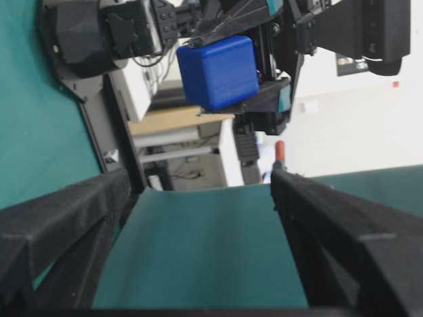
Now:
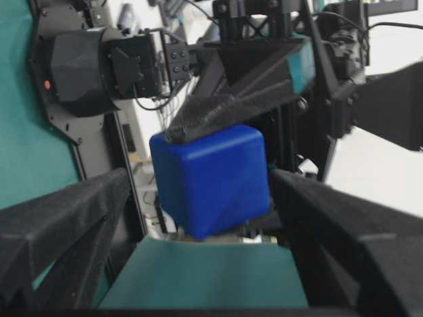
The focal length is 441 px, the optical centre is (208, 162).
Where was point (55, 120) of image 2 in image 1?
[64, 80]
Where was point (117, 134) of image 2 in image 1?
[114, 97]
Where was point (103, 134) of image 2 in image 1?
[103, 96]
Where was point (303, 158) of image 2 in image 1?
[280, 72]
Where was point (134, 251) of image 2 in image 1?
[136, 201]
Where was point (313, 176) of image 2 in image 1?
[286, 80]
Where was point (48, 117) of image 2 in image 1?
[58, 77]
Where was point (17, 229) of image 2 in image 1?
on the gripper
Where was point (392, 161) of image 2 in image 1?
[367, 119]
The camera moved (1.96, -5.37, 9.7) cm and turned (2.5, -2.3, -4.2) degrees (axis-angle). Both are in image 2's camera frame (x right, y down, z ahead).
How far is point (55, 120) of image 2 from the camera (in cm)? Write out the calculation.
In image 1: (64, 80)
Lens distortion: small
Corrected for the turn = (64, 80) rotated by (-2.5, 2.3, 4.2) degrees = (90, 91)
Disparity in x = 90 - 55 = 35 px
Pixels from centre = 90 - 208 = -118 px
Depth = (focal length · move right - pixels from centre · move ahead) / disparity = (441 · 1.96 - (-118) · 9.7) / 35 = (864.36 - (-1144.6)) / 35 = 2008.96 / 35 = 57.4 cm
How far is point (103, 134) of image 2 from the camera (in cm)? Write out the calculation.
In image 1: (103, 96)
Lens distortion: small
Corrected for the turn = (103, 96) rotated by (-2.5, 2.3, 4.2) degrees = (126, 109)
Disparity in y = 109 - 134 = -25 px
Pixels from centre = 109 - 162 = -53 px
Depth = (focal length · move down - pixels from centre · move ahead) / disparity = (441 · (-5.37) - (-53) · 9.7) / (-25) = (-2368.17 - (-514.1)) / (-25) = -1854.07 / (-25) = 74.2 cm
